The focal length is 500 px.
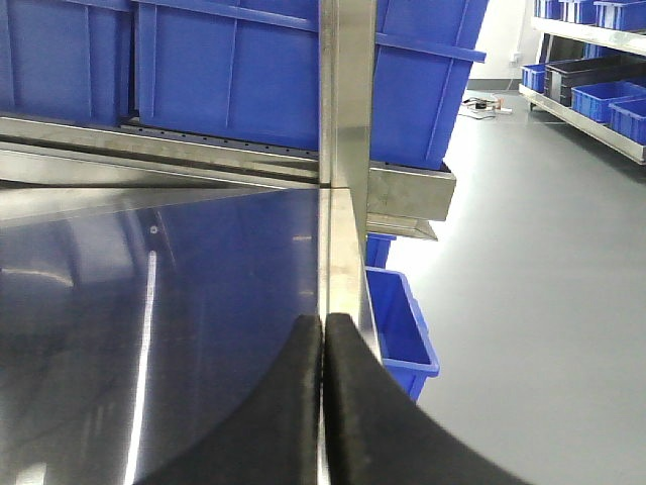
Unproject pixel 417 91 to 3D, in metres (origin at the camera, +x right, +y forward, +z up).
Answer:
(0.134, 0.683, 0.186)

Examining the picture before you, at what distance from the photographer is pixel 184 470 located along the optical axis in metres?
0.060

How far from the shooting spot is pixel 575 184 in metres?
2.838

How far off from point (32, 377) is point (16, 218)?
29.7 cm

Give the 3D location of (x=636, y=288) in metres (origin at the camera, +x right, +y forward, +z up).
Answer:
(1.171, 1.853, -0.227)

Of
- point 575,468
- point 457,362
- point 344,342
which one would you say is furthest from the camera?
point 457,362

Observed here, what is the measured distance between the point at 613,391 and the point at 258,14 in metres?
1.360

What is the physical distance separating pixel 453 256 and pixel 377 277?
3.129 feet

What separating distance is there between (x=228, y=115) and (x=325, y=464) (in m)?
0.542

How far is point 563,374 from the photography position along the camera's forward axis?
4.706ft

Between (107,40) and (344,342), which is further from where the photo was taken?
(107,40)

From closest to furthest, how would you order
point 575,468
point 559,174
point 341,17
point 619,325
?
point 341,17
point 575,468
point 619,325
point 559,174

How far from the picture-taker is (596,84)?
3482 mm

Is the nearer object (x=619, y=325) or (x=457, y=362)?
(x=457, y=362)

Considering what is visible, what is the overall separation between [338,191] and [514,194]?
2319 millimetres

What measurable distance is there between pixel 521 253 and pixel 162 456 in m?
2.071

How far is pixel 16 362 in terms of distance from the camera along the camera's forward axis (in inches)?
12.51

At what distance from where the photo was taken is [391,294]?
1.199m

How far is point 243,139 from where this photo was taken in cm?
71.0

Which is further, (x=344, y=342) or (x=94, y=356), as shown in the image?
(x=94, y=356)

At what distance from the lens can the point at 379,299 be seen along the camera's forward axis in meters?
1.221

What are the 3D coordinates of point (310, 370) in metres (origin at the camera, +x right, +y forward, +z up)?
(-0.002, 0.090, -0.026)

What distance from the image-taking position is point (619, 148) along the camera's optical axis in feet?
9.766
